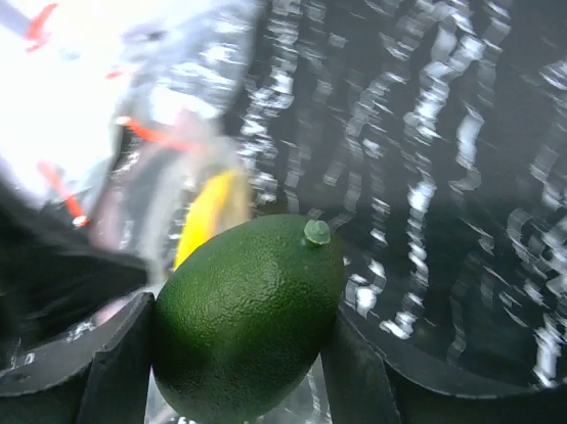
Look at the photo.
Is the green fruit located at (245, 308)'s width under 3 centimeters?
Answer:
No.
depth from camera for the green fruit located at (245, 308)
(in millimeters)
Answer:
It's 112 millimeters away.
